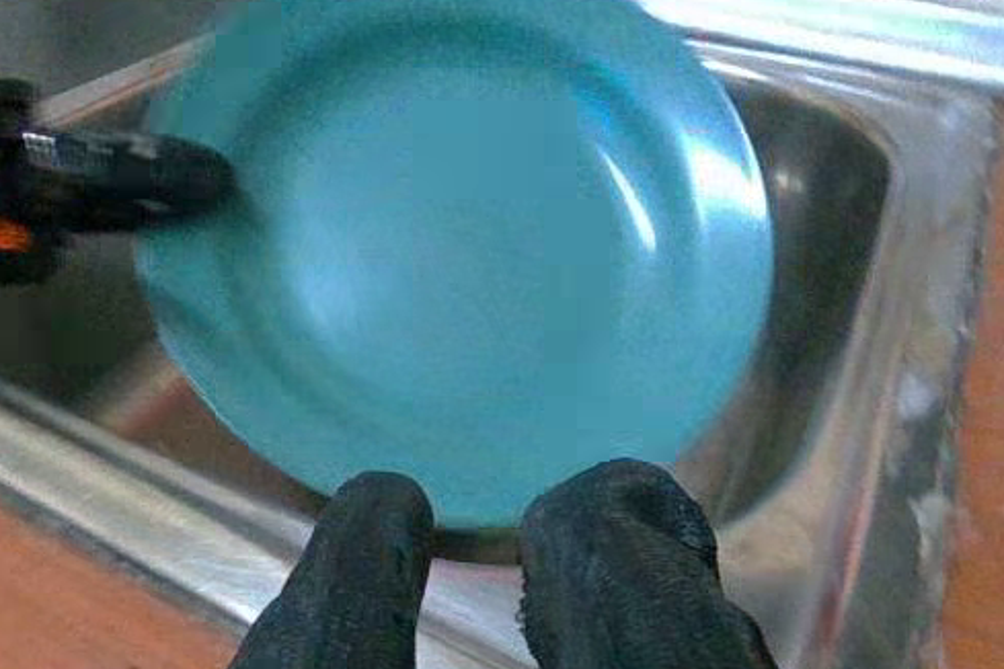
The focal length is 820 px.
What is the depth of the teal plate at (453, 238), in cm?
28.9
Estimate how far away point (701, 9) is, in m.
0.47
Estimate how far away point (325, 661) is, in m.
0.07
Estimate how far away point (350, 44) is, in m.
0.31
